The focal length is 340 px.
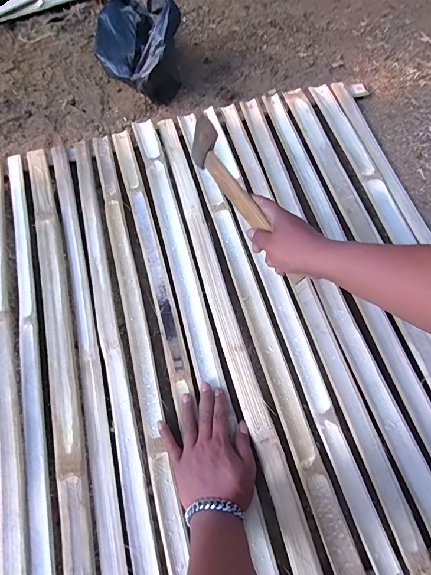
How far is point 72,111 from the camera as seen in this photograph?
0.816m

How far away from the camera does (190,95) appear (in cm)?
81.2

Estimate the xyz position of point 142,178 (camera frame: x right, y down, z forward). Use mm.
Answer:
(-145, -215, 687)

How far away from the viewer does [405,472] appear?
0.449 m

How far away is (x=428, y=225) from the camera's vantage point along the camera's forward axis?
64.7 cm

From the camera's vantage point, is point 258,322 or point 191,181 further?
point 191,181

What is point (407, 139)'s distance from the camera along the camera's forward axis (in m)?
0.747

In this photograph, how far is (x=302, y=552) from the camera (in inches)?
15.84

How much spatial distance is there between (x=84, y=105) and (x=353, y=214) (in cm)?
66.1

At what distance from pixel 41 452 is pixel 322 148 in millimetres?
740

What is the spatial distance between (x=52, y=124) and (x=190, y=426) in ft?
2.453

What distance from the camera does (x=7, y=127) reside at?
0.805 meters

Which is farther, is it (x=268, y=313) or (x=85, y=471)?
(x=268, y=313)

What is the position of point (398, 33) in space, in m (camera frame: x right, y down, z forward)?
(0.465, -0.640, 0.896)

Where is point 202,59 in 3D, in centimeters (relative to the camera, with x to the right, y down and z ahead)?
(-3.2, -54.6, 84.8)

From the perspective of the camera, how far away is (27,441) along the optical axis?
468mm

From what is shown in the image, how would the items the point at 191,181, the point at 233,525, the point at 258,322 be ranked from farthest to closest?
the point at 191,181 > the point at 258,322 > the point at 233,525

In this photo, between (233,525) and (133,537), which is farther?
(133,537)

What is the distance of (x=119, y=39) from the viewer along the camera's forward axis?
811mm

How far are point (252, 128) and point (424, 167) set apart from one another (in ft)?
1.201

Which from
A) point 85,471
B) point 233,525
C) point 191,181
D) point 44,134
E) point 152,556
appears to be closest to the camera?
point 233,525

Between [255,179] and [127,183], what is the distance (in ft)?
0.840

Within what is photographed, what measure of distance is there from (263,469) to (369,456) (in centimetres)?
15.3
